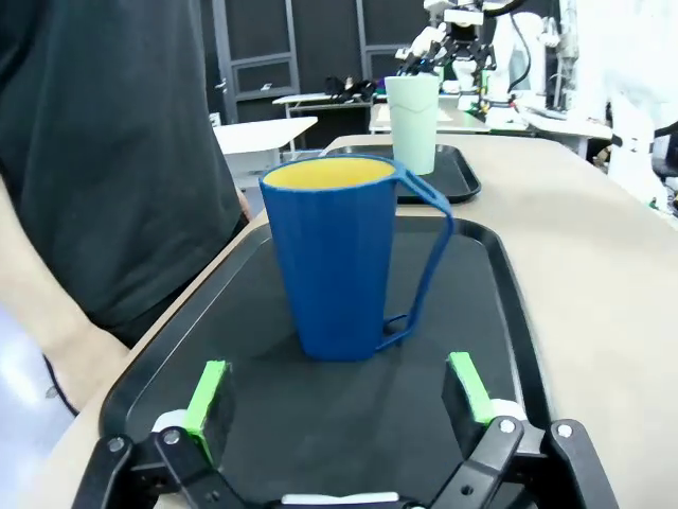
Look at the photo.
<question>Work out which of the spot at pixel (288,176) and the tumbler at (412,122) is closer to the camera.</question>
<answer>The spot at pixel (288,176).</answer>
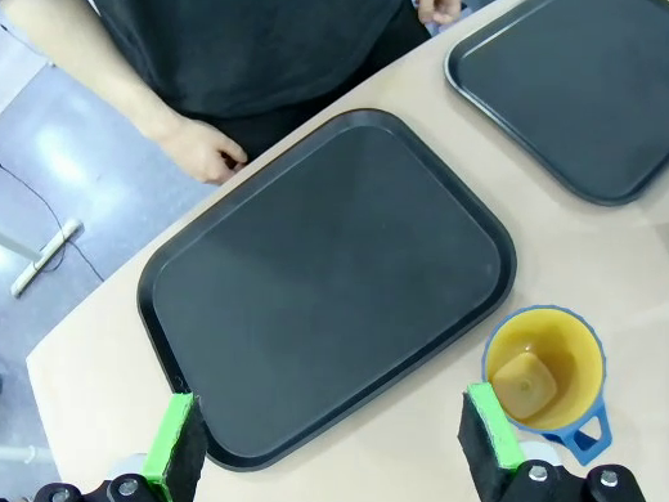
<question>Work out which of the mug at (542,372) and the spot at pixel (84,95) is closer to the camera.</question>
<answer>The mug at (542,372).</answer>
